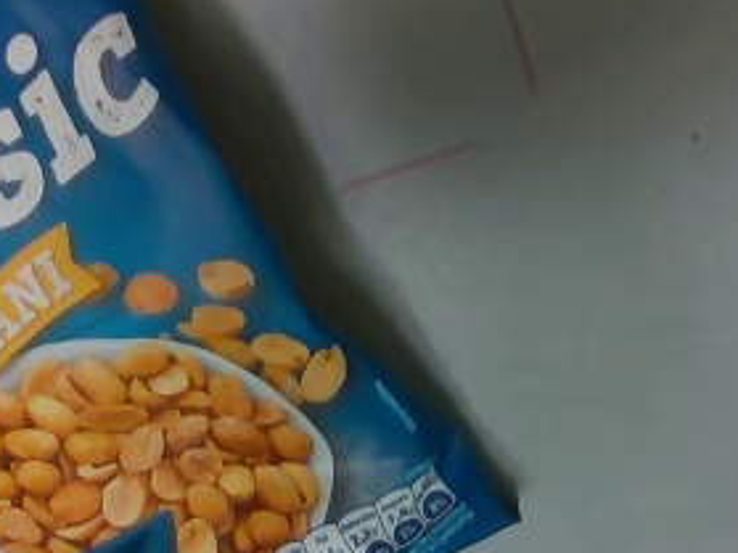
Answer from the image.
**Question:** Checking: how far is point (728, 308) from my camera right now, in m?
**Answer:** 0.386 meters

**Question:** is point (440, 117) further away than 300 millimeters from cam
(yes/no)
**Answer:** yes

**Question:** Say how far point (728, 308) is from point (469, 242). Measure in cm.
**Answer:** 6.6 centimeters

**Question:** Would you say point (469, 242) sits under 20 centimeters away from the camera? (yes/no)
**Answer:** no

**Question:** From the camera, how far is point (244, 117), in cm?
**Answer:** 37.6 centimeters

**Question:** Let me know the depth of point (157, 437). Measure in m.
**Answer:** 0.366 meters

